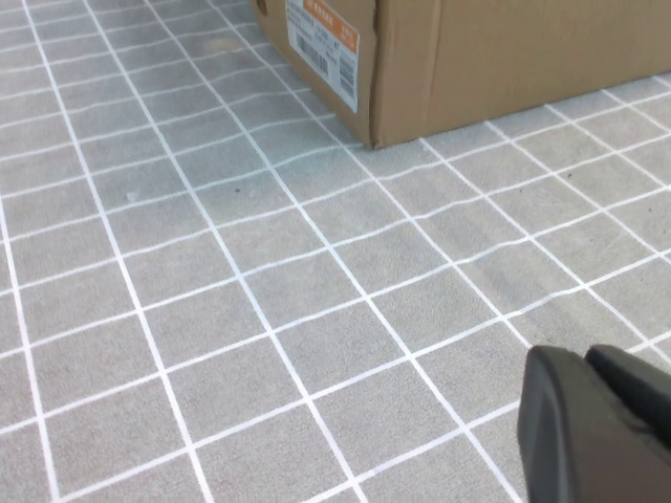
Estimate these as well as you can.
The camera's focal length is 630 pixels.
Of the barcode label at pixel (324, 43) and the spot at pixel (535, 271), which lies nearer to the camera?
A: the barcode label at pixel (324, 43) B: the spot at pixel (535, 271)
B: the spot at pixel (535, 271)
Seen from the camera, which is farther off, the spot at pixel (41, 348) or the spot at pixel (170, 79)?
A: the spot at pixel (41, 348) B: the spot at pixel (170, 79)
B: the spot at pixel (170, 79)
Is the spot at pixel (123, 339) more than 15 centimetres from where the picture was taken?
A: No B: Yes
B: Yes
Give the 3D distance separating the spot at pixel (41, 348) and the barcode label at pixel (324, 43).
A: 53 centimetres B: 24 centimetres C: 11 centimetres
B: 24 centimetres
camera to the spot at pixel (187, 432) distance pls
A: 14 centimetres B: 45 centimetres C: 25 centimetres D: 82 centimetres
C: 25 centimetres
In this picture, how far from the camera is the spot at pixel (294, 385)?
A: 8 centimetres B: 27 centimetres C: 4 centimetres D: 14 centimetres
B: 27 centimetres
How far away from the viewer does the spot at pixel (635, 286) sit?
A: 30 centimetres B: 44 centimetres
A: 30 centimetres
